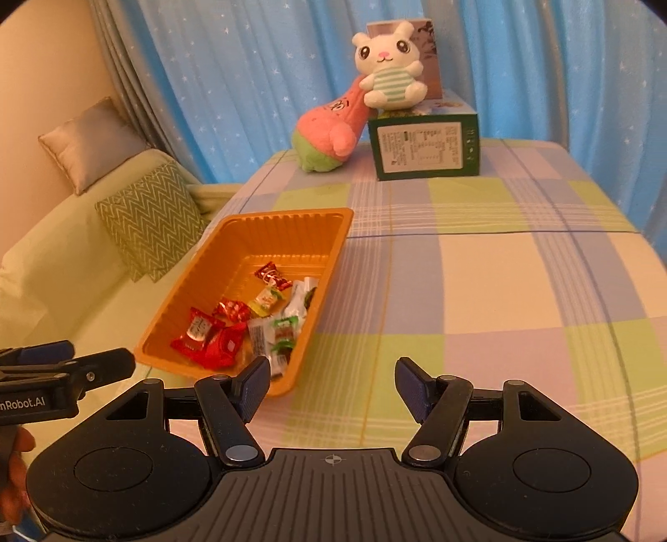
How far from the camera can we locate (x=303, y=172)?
68.3 centimetres

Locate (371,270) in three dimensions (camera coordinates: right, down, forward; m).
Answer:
(0.051, -0.023, 0.417)

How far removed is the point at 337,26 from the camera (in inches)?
26.50

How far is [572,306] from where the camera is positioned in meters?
0.297

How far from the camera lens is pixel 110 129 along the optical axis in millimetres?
1039

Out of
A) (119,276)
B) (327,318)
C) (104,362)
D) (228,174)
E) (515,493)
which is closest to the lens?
(515,493)

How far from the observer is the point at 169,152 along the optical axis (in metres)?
1.296

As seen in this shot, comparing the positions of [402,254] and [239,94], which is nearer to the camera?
[402,254]

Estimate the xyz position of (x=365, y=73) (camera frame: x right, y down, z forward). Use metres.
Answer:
(0.062, -0.409, 0.490)

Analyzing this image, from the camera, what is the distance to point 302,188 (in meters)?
0.626

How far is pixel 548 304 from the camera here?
0.311m

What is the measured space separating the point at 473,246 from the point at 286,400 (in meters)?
0.317

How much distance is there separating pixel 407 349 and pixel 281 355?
0.134 metres

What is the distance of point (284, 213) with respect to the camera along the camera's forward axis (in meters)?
0.441

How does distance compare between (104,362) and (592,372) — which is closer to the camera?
(104,362)

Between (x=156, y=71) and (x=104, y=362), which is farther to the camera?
(x=156, y=71)

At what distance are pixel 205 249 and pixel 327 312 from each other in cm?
20.2

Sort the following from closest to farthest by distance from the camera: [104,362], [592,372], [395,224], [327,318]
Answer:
1. [104,362]
2. [592,372]
3. [327,318]
4. [395,224]

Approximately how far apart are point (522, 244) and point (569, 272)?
0.081m

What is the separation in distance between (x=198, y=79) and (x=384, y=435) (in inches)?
53.96

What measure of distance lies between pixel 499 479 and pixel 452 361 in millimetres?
272

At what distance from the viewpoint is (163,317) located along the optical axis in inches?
13.65

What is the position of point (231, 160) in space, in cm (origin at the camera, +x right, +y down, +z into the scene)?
(-46.1, -57.9, 127.7)
